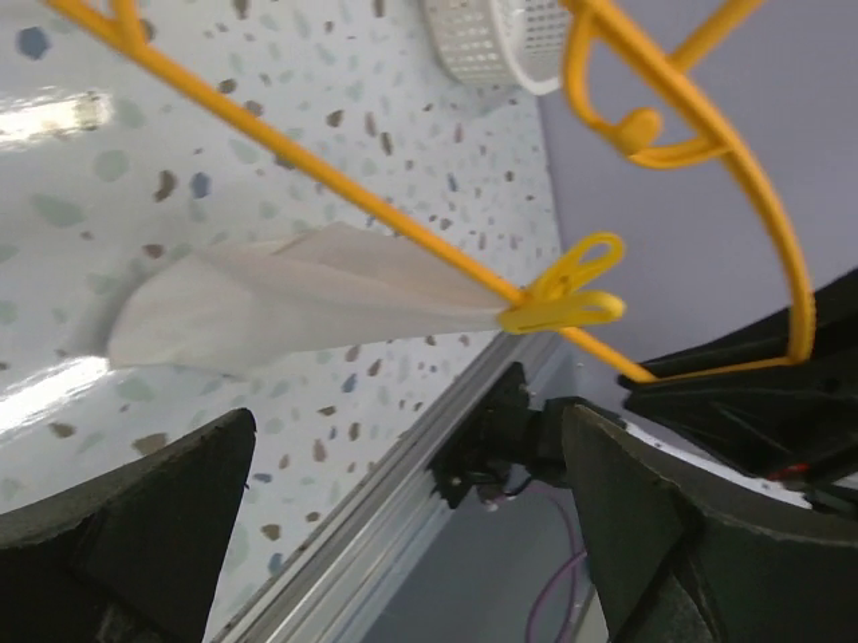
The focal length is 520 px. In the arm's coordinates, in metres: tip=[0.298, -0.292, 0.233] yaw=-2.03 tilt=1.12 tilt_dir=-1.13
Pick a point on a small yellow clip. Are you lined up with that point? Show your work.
Small yellow clip: pixel (555, 304)
Spot straight below the gripper: (93, 353)
Error right in the image ≈ 0.071 m
Error up in the image ≈ 0.031 m
Image right, in the arm's axes = (cos(yaw), sin(yaw)) = (cos(-2.03), sin(-2.03)) = (-0.443, -0.896)
Image up, in the arm's axes = (-sin(yaw), cos(yaw)) = (0.896, -0.443)
Move = error right * image right + error up * image up = 0.071 * (-0.443, -0.896) + 0.031 * (0.896, -0.443) = (-0.004, -0.077) m
New position = tip + move = (0.298, -0.292) + (-0.004, -0.077) = (0.294, -0.369) m
Distance to move = sqrt((-0.004)^2 + (-0.077)^2) = 0.077 m
Lined up (within 0.02 m)? 0.077 >= 0.02, so no
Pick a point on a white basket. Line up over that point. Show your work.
White basket: pixel (489, 40)
Spot straight below the gripper: (93, 353)
Error right in the image ≈ 0.288 m
Error up in the image ≈ 0.256 m
Image right, in the arm's axes = (cos(yaw), sin(yaw)) = (cos(-2.03), sin(-2.03)) = (-0.443, -0.896)
Image up, in the arm's axes = (-sin(yaw), cos(yaw)) = (0.896, -0.443)
Move = error right * image right + error up * image up = 0.288 * (-0.443, -0.896) + 0.256 * (0.896, -0.443) = (0.102, -0.371) m
New position = tip + move = (0.298, -0.292) + (0.102, -0.371) = (0.400, -0.663) m
Distance to move = sqrt(0.102^2 + (-0.371)^2) = 0.385 m
Lined up to begin with (within 0.02 m)? 0.385 >= 0.02, so no
